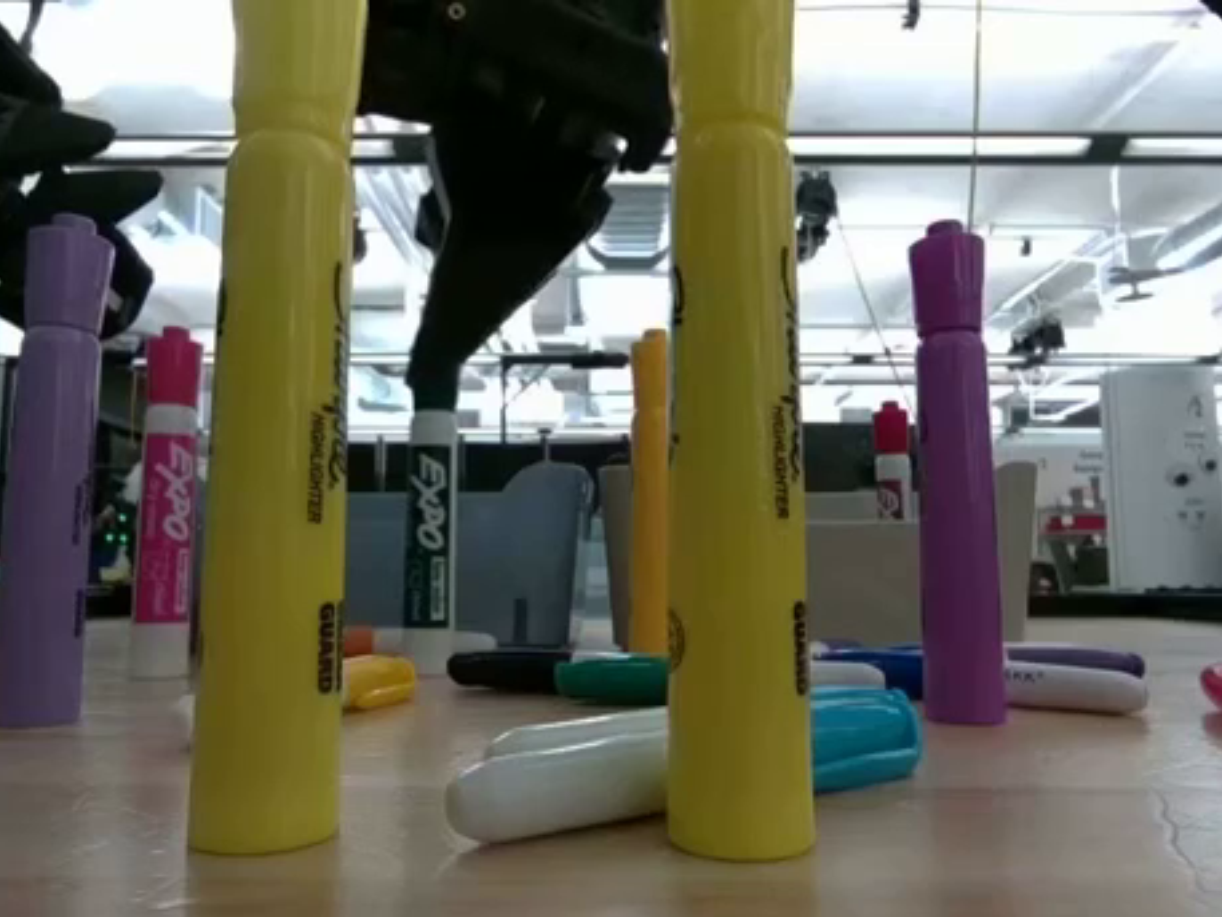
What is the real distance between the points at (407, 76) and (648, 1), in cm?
9.3
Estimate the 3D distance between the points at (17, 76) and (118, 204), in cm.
10.9
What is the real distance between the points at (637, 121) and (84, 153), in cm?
22.0
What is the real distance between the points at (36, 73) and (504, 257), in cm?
26.5
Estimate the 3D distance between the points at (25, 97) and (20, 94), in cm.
0.2
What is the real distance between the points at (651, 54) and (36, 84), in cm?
31.8
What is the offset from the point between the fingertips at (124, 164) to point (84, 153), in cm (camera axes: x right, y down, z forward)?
-0.8, 0.1, -1.3
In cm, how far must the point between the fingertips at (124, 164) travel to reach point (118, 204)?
1.7
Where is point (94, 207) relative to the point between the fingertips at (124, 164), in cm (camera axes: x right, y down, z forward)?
-1.9, 1.3, 1.2
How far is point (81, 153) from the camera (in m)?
0.33
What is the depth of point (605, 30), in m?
0.24
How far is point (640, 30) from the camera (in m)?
0.32
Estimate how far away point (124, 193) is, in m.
0.35
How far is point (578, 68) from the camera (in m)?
0.24
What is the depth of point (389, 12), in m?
0.29
